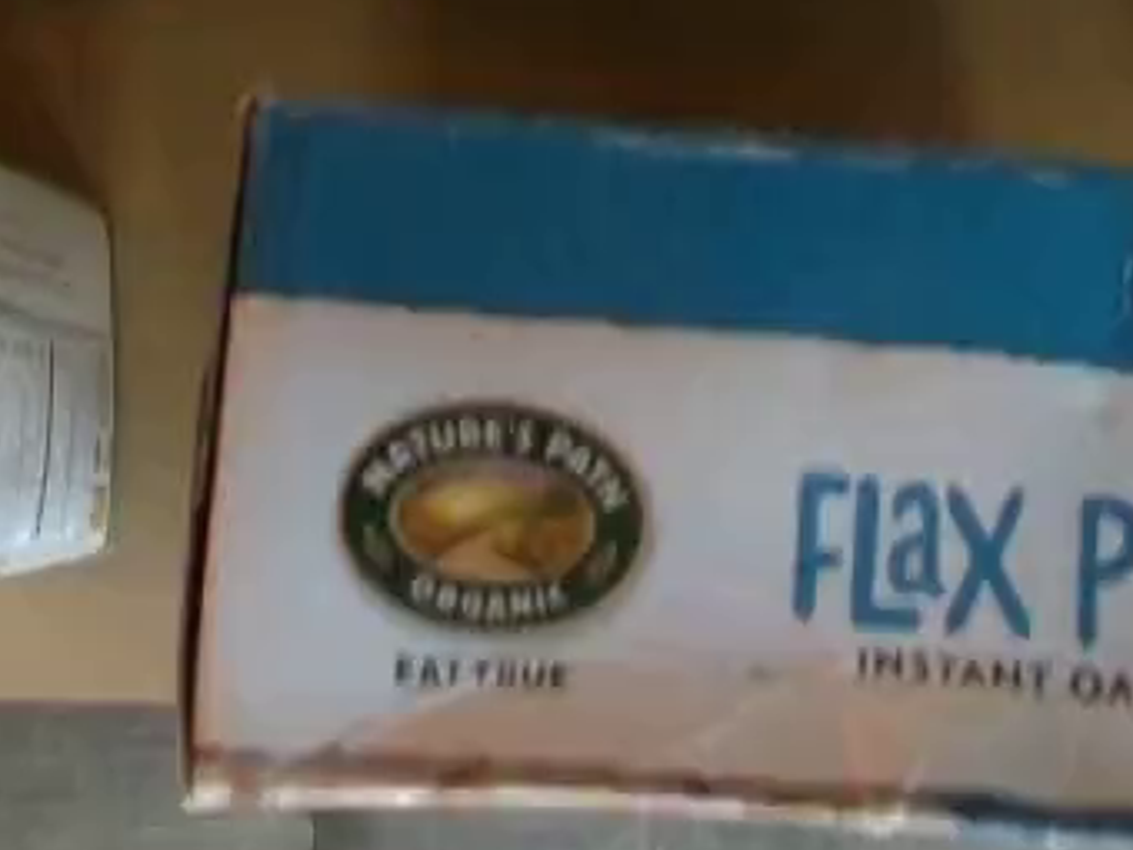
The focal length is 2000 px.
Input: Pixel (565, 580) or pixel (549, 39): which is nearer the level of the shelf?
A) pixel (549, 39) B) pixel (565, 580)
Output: A
